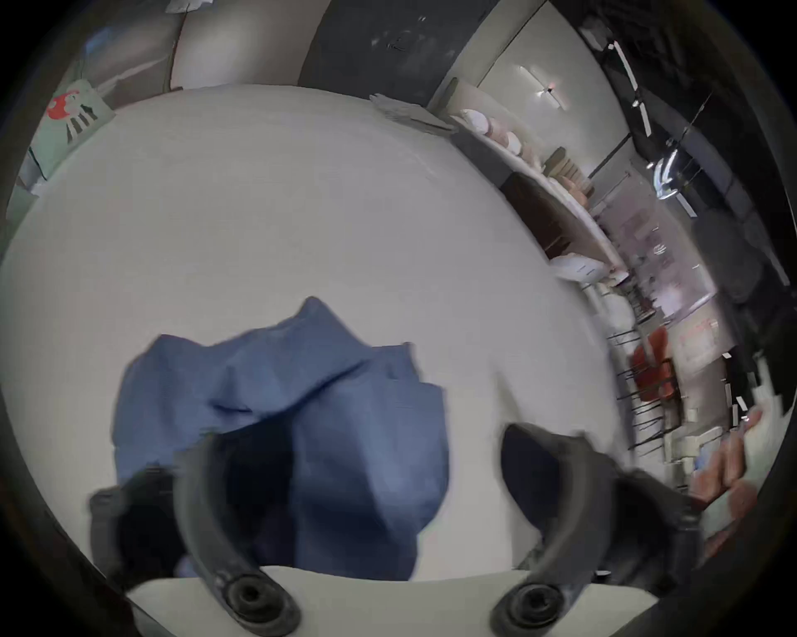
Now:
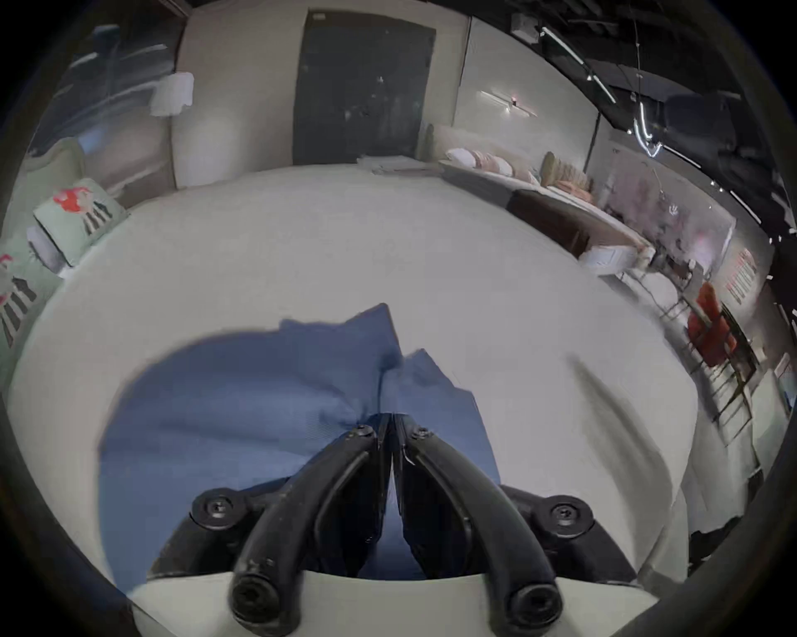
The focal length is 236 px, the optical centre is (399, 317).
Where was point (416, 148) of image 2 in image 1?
[432, 96]
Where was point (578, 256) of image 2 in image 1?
[550, 258]
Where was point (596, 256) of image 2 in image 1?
[568, 262]
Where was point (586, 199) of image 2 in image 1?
[581, 202]
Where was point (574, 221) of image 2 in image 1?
[561, 223]
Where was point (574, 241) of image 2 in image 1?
[553, 243]
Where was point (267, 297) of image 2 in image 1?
[263, 255]
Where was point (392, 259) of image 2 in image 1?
[388, 233]
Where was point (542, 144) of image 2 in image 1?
[559, 137]
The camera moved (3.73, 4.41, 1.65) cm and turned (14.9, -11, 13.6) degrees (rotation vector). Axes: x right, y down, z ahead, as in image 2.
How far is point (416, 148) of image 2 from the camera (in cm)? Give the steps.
In image 1: (432, 96)
Lens distortion: too large to triangulate
Depth ~ 239.8 cm
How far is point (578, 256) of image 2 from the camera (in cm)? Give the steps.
In image 1: (550, 258)
Lens distortion: too large to triangulate
Depth ~ 115.0 cm
